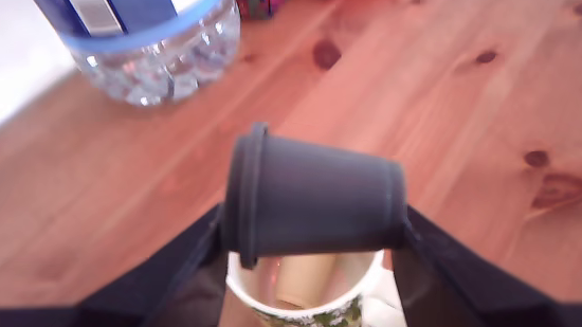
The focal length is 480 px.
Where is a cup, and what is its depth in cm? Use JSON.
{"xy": [311, 311], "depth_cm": 20.5}
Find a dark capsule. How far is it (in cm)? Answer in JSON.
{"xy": [314, 200], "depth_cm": 11.6}
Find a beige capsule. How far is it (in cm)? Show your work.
Pixel: (306, 277)
Opposite edges: (276, 281), (330, 281)
Apparent span = 330 − 276 = 54 px
True span ≈ 3.1 cm
Distance from the camera = focal length × true span / apparent span = 480 × 3.1 / 54 = 27.6 cm
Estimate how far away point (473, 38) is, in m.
0.417
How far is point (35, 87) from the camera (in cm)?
46.4
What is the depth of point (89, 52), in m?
0.371
